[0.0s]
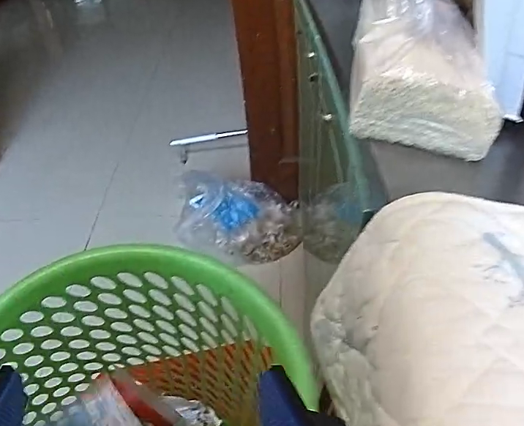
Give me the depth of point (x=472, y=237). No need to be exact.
26cm from the camera.
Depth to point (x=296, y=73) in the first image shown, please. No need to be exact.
The camera is 111cm from point (x=296, y=73) in the first image shown.
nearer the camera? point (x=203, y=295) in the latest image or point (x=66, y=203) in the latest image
Point (x=203, y=295) in the latest image is the nearer one.
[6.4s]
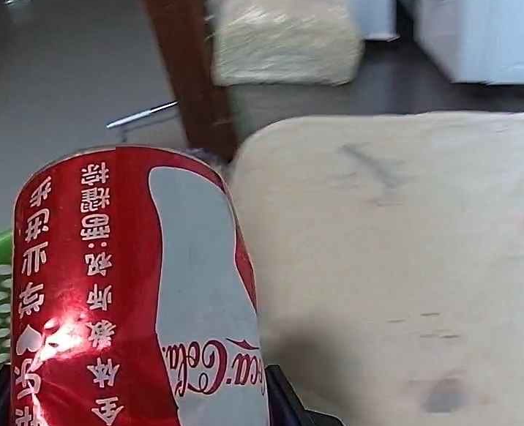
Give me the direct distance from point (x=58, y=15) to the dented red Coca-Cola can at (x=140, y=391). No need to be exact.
Close to 324cm.
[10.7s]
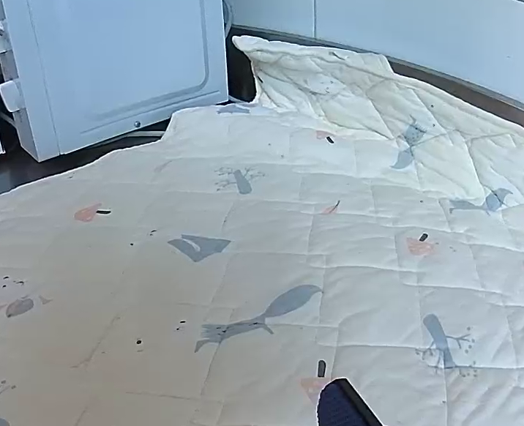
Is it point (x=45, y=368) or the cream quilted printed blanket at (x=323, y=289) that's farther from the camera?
Probably the cream quilted printed blanket at (x=323, y=289).
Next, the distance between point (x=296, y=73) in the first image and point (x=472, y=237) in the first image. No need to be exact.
That's roughly 92cm.
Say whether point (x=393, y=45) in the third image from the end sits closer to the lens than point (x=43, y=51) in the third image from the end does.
yes
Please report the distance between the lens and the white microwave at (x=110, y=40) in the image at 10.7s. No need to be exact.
The camera is 48cm from the white microwave at (x=110, y=40) in the image at 10.7s.
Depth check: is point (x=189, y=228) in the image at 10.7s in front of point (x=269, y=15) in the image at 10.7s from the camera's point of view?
yes
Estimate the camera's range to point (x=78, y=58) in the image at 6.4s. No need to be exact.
About 214cm from the camera.
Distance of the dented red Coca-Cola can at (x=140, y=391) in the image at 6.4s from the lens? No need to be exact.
That's 8cm.
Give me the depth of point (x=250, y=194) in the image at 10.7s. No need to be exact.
About 45cm from the camera.
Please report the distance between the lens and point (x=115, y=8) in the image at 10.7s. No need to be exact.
Approximately 47cm.
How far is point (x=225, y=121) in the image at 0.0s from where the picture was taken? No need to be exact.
I'd say 179cm.
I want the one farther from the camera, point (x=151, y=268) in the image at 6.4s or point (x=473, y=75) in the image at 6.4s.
Farther: point (x=473, y=75) in the image at 6.4s
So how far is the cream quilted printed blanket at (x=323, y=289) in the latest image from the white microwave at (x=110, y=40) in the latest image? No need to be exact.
approx 37cm
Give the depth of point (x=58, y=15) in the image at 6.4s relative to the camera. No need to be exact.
Point (x=58, y=15) in the image at 6.4s sits about 268cm away.
